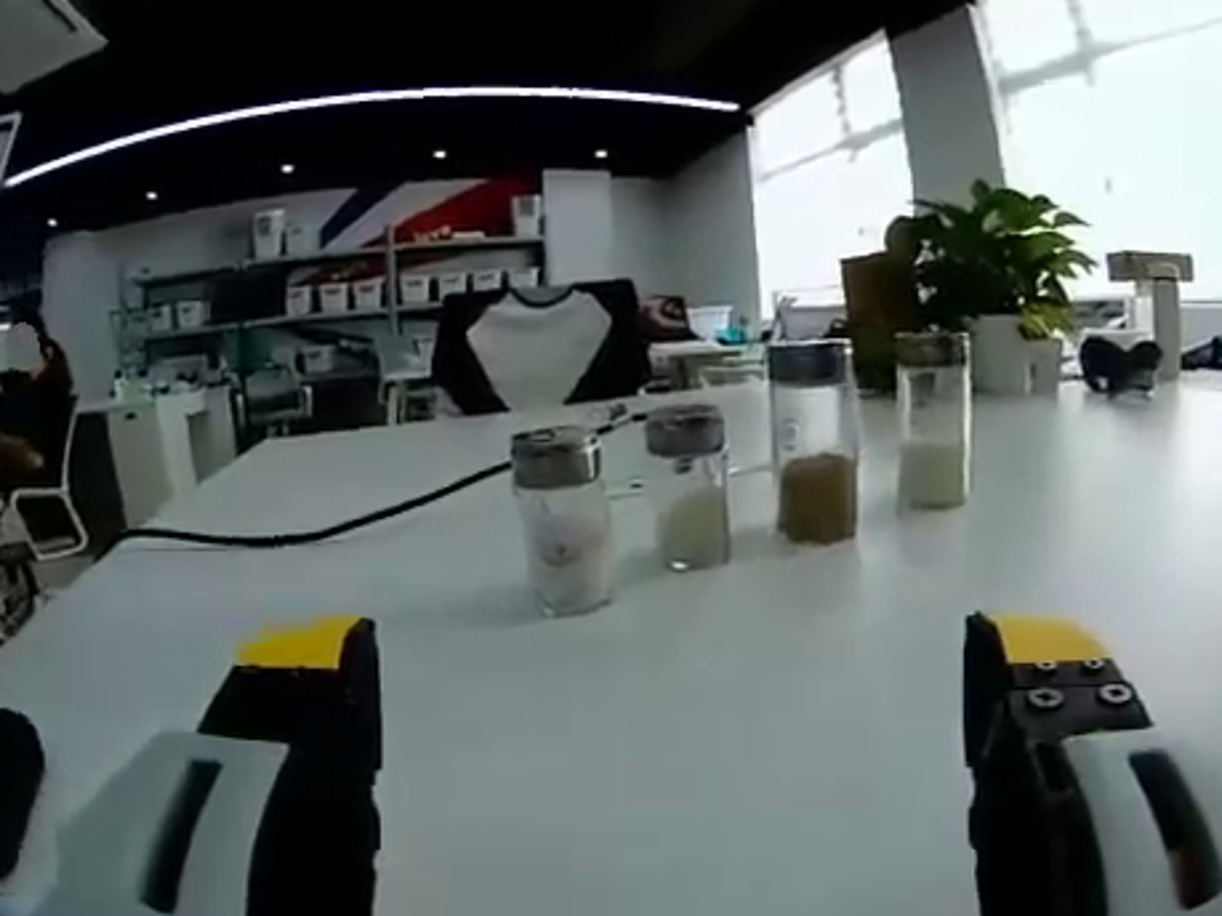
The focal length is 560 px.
**Question:** With left and right reversed by mistake, which of the plant or the seasoning bottle at (813, 406) would be picked as 'the one on the left'?
**Answer:** the plant

**Question:** If this photo were converted to a disparity image with closer points shown lighter, which would be lighter, the seasoning bottle at (813, 406) or the plant?
**Answer:** the seasoning bottle

**Question:** To centre the seasoning bottle at (813, 406) in the shot, which way should the camera pan, left or right?
**Answer:** right

